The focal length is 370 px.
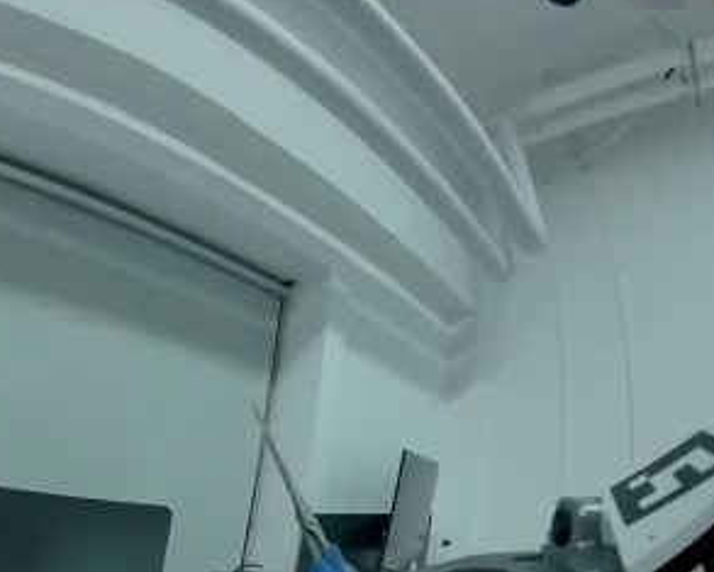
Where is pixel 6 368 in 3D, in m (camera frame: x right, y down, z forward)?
(-0.804, 0.144, 0.591)

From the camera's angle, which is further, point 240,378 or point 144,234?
point 240,378

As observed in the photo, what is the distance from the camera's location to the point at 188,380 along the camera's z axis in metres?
0.981

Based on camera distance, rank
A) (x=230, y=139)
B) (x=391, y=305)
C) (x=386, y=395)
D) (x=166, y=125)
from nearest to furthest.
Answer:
1. (x=166, y=125)
2. (x=230, y=139)
3. (x=386, y=395)
4. (x=391, y=305)

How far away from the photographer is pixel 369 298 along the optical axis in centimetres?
151.7

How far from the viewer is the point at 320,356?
1.184 meters

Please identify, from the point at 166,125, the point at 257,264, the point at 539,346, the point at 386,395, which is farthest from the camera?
the point at 539,346

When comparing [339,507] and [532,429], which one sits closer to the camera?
[339,507]

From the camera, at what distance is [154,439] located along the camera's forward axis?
0.837 metres

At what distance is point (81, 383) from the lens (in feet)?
2.392

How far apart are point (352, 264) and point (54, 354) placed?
41.53 inches

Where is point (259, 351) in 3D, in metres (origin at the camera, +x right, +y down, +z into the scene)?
(-0.331, 0.221, 1.235)

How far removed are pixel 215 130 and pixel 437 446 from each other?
1661mm

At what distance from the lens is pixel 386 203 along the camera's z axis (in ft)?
5.193

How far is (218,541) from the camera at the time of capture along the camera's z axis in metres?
0.880

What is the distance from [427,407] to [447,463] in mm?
347

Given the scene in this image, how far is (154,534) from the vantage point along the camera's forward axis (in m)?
0.538

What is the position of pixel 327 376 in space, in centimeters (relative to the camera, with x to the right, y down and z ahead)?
(-8.7, 28.5, 116.7)

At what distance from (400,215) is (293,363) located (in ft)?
2.656

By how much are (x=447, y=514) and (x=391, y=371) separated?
2.744 feet

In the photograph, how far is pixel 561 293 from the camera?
6.581 feet

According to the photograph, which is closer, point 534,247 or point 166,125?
point 166,125

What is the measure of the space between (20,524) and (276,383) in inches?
36.08
